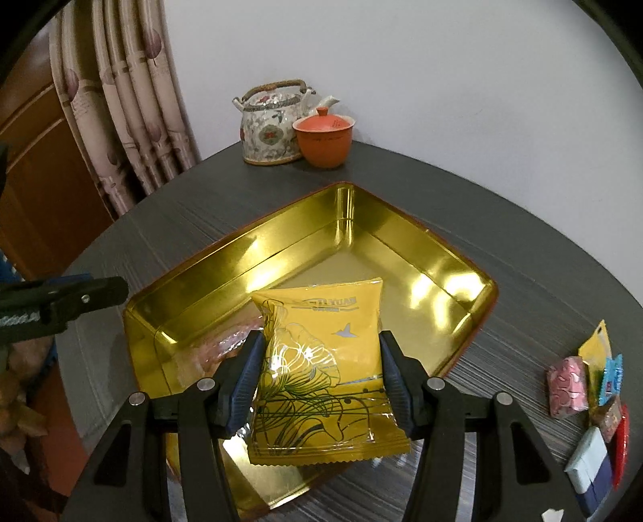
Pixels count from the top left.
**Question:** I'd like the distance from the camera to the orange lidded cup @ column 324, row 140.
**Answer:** Around 29.9 centimetres.

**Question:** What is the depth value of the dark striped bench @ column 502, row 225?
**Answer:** I'd estimate 25.5 centimetres.

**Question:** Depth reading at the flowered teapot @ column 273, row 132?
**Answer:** 32.8 centimetres from the camera.

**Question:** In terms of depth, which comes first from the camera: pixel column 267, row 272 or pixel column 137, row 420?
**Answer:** Should be pixel column 137, row 420.

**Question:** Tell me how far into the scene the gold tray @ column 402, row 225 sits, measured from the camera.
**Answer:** Roughly 20.2 centimetres.

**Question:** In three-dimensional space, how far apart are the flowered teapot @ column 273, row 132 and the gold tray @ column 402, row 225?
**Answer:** They're about 25.4 centimetres apart.

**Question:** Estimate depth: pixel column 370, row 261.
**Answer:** About 22.7 centimetres.

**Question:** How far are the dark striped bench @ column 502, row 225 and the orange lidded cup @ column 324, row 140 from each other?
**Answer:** Roughly 26.4 centimetres.

